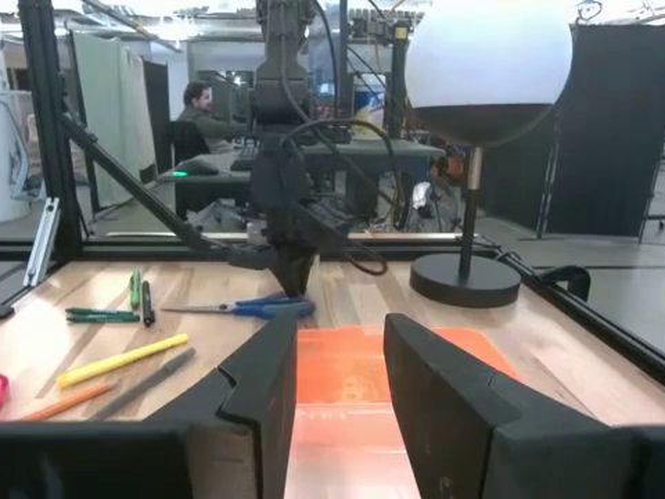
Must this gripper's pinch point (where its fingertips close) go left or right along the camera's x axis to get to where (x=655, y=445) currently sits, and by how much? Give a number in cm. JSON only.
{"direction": "right", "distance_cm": 2.3}

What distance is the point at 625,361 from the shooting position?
49.8cm

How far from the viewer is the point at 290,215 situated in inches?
20.35

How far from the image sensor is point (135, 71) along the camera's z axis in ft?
13.22

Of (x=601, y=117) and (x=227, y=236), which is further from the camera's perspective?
(x=601, y=117)

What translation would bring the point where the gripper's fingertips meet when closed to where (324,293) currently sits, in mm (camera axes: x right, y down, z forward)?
(-15, 43, 531)

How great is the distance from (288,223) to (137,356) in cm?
21.7

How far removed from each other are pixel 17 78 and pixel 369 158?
3.96 metres

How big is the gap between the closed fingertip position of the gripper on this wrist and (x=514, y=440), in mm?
57

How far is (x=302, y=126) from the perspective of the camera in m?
0.49

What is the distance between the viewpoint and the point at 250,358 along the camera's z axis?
78 millimetres

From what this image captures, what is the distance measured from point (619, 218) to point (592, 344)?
386.0 cm

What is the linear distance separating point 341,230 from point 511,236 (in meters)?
3.64

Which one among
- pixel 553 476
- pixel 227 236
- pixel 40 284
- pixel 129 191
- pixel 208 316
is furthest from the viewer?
pixel 227 236

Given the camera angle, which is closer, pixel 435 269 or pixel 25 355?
pixel 25 355

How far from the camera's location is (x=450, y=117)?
0.58 meters

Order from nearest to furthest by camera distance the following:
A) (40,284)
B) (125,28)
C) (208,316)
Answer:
(208,316)
(40,284)
(125,28)

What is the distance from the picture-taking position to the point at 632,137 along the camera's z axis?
11.986 feet

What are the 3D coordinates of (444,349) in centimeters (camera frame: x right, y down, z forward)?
(2.1, 1.9, 8.5)

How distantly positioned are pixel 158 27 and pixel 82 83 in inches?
38.26

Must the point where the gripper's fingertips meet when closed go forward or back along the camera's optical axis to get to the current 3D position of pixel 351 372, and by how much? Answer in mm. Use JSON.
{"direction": "forward", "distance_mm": 335}

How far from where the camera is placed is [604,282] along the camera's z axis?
119.00 inches

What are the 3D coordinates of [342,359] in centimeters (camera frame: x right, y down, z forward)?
(1.0, 11.4, 46.5)

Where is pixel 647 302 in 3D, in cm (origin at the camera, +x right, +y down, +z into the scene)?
(183.6, 31.3, 275.1)

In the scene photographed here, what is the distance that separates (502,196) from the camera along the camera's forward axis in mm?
4121

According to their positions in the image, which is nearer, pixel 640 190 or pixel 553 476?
pixel 553 476

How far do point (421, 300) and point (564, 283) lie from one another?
220 mm
